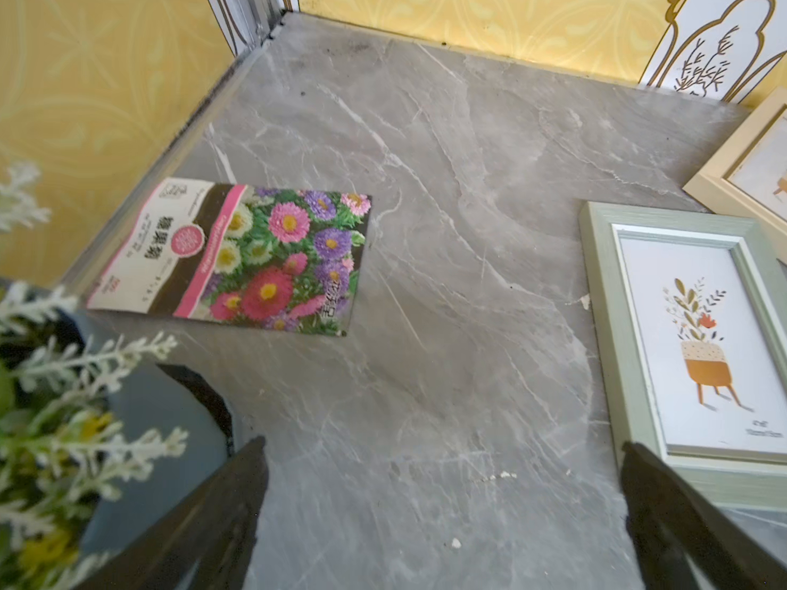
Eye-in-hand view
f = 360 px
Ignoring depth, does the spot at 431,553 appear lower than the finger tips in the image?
yes

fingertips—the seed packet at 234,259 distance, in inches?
8.9 inches

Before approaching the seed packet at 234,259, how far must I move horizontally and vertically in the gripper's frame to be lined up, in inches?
5.8 inches to the left, 1.1 inches down

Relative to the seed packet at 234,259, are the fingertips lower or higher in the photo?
lower

